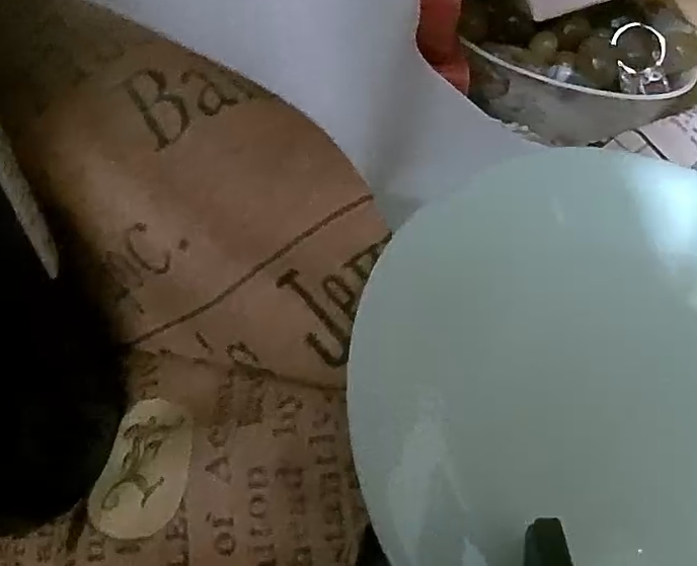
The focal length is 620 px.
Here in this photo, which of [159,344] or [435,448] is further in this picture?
[159,344]

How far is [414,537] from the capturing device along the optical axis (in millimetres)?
107

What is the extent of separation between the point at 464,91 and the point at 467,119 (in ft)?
0.039

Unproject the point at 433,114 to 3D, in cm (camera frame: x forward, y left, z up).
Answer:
(18.3, -2.4, 5.1)

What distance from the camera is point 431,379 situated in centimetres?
13.4

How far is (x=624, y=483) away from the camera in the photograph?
13.1 centimetres

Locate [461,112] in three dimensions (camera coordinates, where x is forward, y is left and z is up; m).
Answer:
(0.191, -0.034, 0.054)

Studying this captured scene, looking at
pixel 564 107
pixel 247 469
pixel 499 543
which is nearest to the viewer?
pixel 499 543

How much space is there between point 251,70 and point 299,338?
0.200 feet

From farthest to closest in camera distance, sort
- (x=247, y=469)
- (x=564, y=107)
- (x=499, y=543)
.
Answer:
1. (x=564, y=107)
2. (x=247, y=469)
3. (x=499, y=543)

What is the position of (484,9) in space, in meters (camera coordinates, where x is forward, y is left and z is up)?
(0.204, -0.044, 0.099)

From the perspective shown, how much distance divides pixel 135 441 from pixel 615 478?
0.117 m

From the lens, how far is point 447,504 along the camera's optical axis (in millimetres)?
116

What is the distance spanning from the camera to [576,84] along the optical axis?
0.655ft

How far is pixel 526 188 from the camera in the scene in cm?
17.1

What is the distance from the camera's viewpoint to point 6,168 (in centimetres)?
11.0

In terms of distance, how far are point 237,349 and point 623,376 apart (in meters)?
0.098

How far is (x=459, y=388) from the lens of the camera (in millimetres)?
136

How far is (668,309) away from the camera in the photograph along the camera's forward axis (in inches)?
6.44

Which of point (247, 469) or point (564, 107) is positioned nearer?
point (247, 469)

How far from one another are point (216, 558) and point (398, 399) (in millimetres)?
53

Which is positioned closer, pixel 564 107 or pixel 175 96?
pixel 175 96

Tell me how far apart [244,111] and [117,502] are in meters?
0.091
